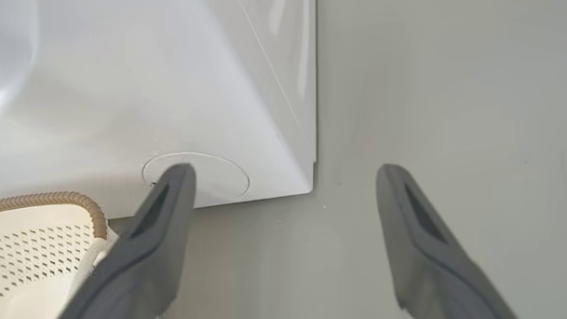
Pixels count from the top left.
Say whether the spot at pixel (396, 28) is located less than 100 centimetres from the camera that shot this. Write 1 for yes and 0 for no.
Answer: 1
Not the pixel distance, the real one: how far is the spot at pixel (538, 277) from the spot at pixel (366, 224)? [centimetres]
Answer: I'd say 15 centimetres.
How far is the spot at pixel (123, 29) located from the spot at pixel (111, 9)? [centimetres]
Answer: Just about 2 centimetres.
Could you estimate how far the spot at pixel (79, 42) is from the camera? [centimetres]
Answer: I'd say 31 centimetres.
